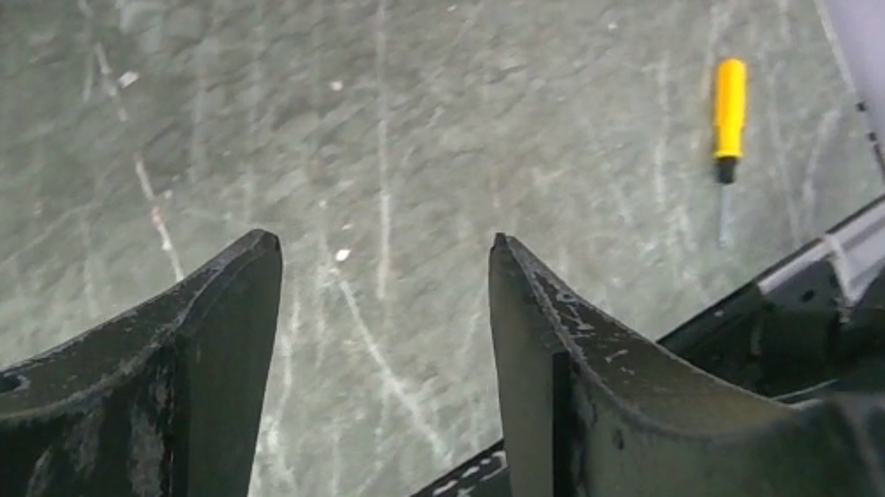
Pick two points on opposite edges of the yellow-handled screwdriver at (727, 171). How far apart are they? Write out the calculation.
Physical span ≈ 14.1 cm
Edges: (724, 244), (732, 59)
Span in pixels = √((732 - 724)² + (244 - 59)²) = 185 px
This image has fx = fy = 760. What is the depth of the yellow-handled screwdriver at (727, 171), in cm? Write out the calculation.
Distance from the camera = focal length · physical span / span in pixels = 760 · 14.1 / 185 = 57.9 cm
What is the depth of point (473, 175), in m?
0.463
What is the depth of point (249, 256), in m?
0.127
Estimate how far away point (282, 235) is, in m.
0.399
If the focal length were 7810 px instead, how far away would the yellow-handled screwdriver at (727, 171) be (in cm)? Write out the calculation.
Distance from the camera = focal length · physical span / span in pixels = 7810 · 14.1 / 185 = 595.2 cm
